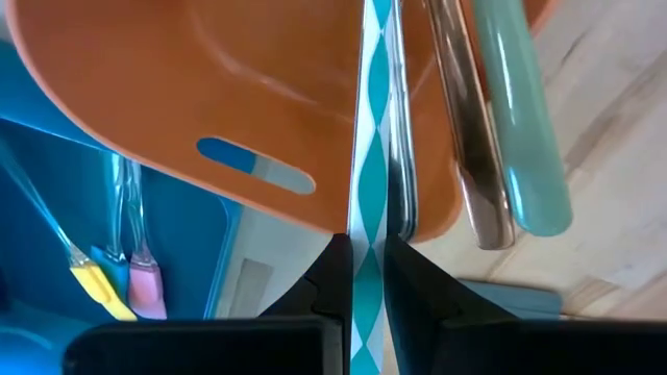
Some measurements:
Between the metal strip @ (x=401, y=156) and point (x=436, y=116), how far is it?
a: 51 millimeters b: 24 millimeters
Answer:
a
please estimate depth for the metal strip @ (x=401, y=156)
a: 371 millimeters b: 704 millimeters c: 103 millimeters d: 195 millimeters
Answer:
c
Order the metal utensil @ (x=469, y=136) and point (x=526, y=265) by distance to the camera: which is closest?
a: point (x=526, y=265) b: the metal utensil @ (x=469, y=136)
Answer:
b
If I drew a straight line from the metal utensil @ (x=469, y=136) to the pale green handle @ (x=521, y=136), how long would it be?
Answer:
17 millimeters
